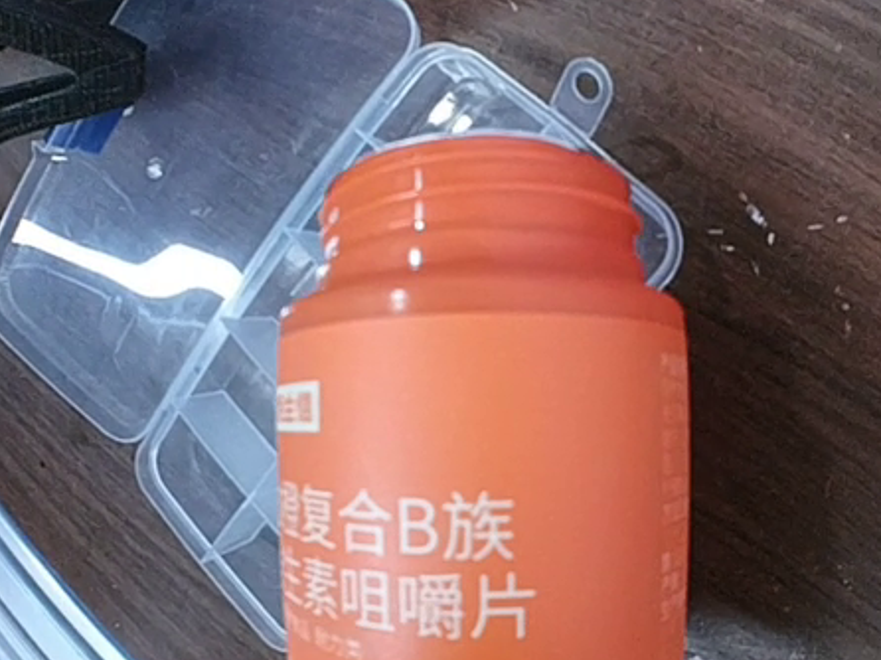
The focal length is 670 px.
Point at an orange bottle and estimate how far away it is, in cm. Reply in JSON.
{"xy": [486, 398], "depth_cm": 6.0}
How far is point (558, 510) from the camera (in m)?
0.060
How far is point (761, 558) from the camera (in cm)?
12.4
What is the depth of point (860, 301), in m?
0.113
